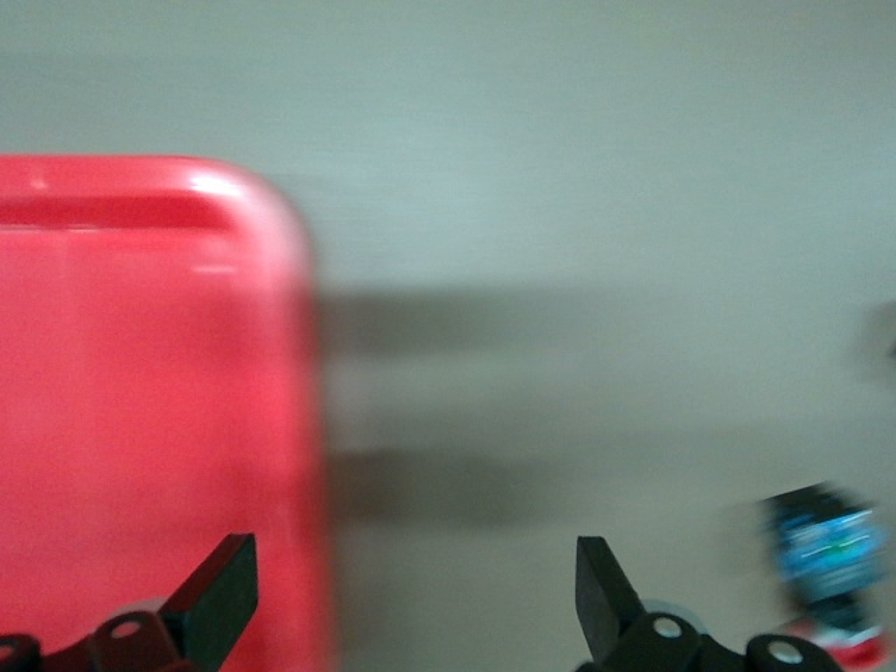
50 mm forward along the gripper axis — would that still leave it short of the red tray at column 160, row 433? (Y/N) Y
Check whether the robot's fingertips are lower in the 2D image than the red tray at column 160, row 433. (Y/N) Y
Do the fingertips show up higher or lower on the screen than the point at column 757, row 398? lower
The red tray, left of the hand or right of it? left
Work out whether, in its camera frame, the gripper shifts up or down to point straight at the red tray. up
